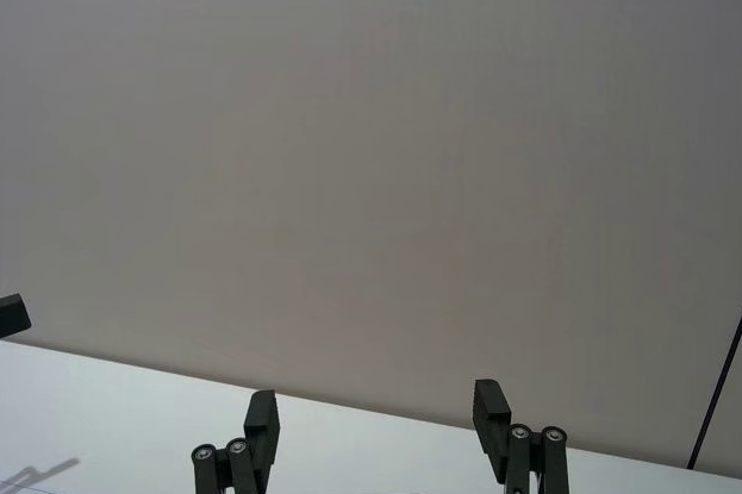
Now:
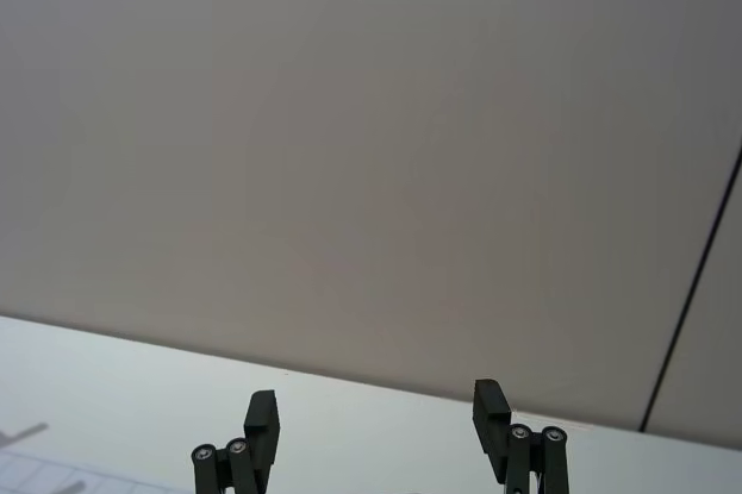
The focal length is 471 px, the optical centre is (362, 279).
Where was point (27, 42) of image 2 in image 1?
[63, 80]
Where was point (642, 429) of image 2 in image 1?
[688, 467]
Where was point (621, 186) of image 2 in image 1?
[662, 214]
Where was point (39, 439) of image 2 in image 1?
[70, 475]
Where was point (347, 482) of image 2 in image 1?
out of view
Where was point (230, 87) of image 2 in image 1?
[260, 120]
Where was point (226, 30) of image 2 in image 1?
[258, 65]
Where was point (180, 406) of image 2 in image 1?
[209, 440]
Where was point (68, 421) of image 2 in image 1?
[98, 456]
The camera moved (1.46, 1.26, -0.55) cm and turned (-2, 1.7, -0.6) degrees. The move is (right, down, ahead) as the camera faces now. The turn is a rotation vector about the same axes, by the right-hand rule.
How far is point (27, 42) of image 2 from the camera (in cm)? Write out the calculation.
Same point in image 1: (63, 80)
Lens distortion: small
With the camera's turn undone = (63, 80) rotated by (2, -1.7, 0.6) degrees = (40, 53)
Parallax in x = 40 − 27 = 13 px
Pixels from centre = 40 − 362 = -322 px
Depth = (focal length × move right − pixels from centre × move ahead) ÷ parallax = (471 × 1.46 − (-322) × (-0.55)) ÷ 13 = (687.66 − 177.1) ÷ 13 = 510.56 ÷ 13 = 39.3 cm
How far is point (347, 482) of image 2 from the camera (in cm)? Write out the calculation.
Same point in image 1: out of view, so can't triangulate
Depth ≈ 35.5 cm
